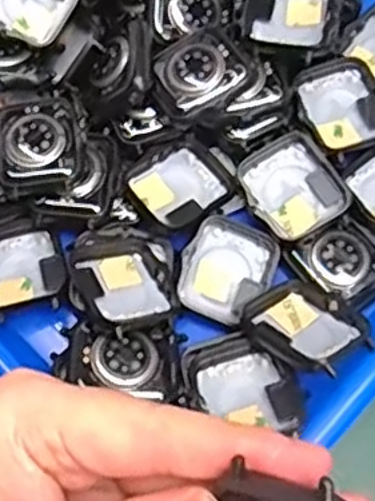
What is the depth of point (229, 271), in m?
0.322
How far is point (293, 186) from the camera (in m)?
0.326
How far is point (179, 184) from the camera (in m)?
0.332
